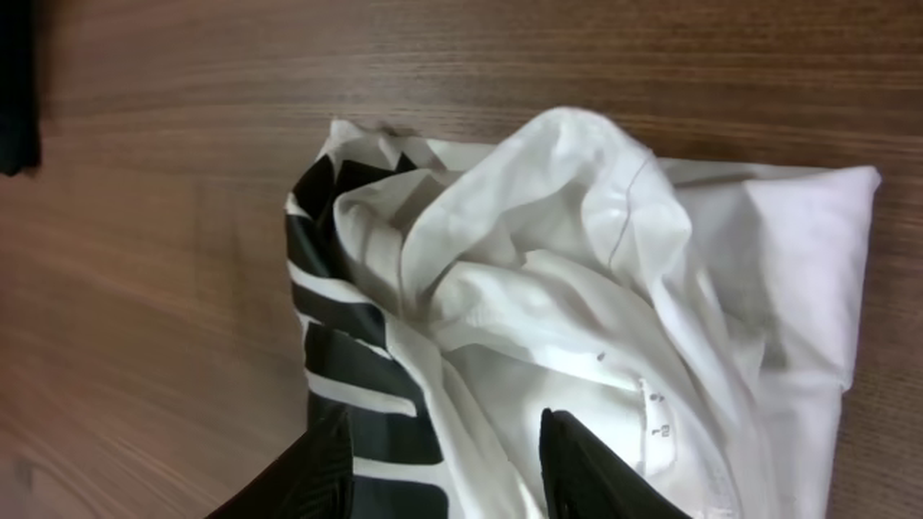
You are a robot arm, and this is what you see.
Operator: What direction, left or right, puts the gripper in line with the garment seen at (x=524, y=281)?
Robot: right
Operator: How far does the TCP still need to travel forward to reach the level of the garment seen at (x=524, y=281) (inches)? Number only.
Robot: 3.2
